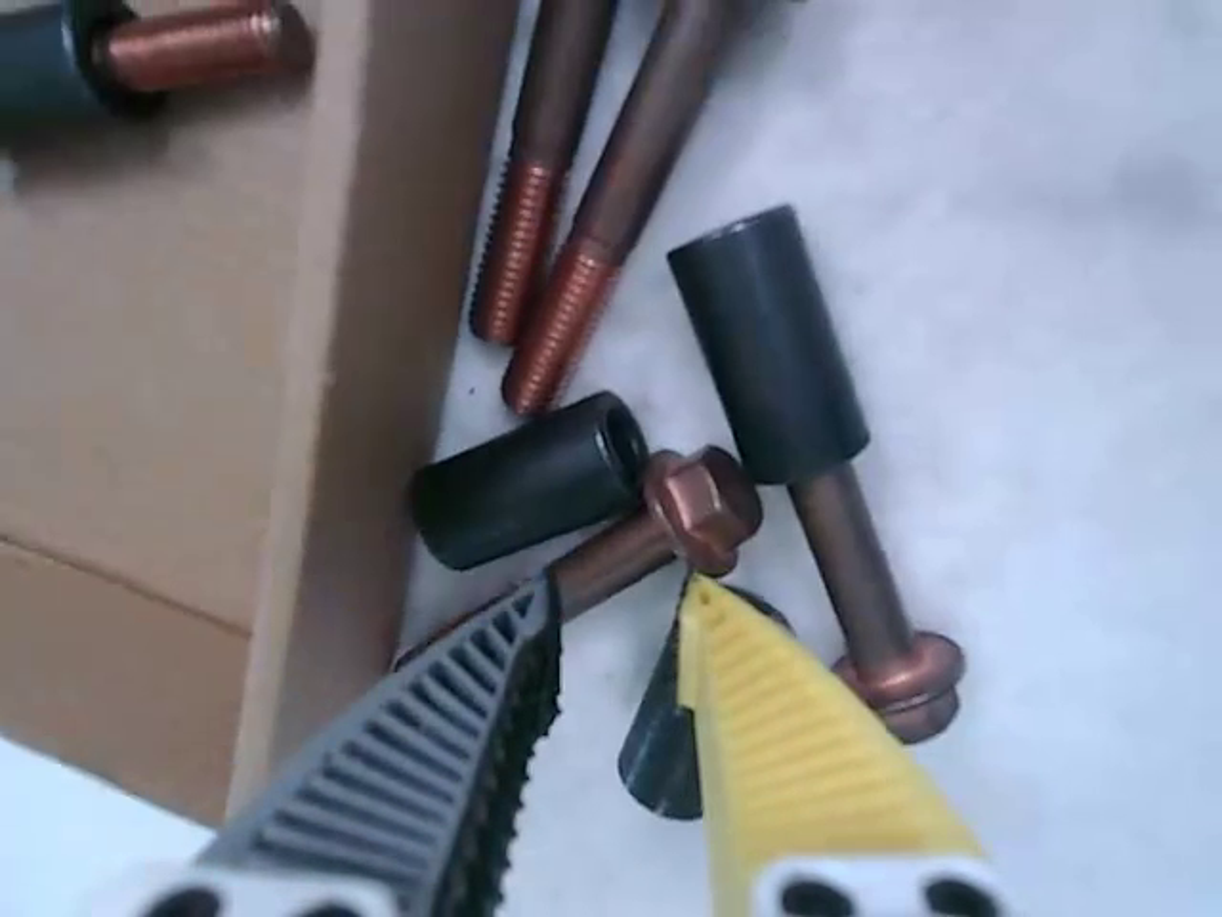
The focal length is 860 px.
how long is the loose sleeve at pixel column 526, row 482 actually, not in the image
4.1 centimetres
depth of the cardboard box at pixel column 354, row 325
11.1 centimetres
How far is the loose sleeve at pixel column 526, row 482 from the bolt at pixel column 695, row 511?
2.8 centimetres
